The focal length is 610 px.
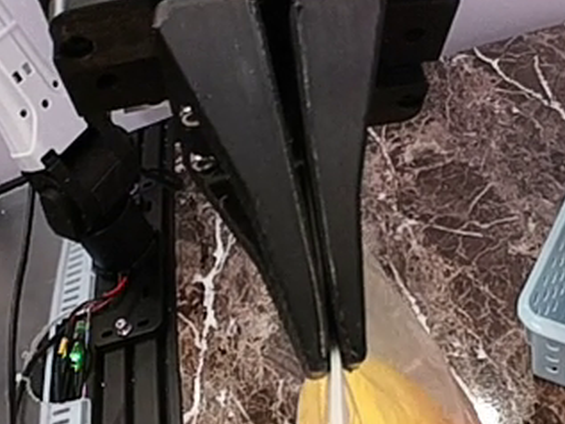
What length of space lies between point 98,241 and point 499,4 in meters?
0.502

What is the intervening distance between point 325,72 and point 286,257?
0.036m

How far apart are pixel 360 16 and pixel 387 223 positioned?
0.389 m

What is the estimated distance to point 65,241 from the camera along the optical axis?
61.1 cm

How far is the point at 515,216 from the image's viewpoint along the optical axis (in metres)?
0.461

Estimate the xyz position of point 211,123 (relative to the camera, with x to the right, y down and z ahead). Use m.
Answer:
(-0.014, -0.017, 0.114)

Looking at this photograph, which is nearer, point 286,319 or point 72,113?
point 286,319

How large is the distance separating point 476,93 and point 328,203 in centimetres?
51.8

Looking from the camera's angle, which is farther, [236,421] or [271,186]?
[236,421]

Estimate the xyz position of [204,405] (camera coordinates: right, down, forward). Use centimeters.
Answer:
(-5.9, 14.0, 42.8)

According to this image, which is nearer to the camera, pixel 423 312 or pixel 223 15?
pixel 223 15

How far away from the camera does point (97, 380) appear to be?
474 millimetres

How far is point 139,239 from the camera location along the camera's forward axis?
52.6 cm

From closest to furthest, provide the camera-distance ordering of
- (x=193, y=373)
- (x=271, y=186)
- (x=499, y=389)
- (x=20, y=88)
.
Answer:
(x=271, y=186)
(x=499, y=389)
(x=20, y=88)
(x=193, y=373)

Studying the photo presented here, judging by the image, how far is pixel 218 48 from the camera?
4.51 inches

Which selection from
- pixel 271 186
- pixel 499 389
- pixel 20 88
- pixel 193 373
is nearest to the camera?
pixel 271 186

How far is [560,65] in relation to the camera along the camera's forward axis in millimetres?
579

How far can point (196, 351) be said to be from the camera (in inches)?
18.29

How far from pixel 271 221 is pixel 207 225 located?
0.455m

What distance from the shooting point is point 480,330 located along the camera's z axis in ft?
1.319

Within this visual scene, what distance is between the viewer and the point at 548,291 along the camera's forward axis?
13.70 inches

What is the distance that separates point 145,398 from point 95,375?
0.058 m

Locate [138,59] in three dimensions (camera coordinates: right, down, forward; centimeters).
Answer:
(-3.3, -3.4, 13.3)
